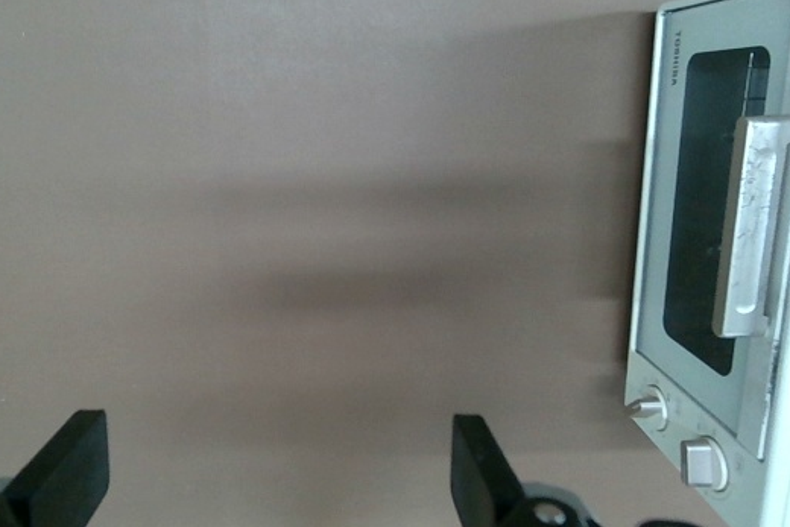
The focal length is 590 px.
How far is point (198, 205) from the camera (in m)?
0.539
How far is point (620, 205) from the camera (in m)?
0.534
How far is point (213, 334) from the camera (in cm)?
56.5
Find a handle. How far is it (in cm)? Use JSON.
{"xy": [757, 225], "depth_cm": 33.9}
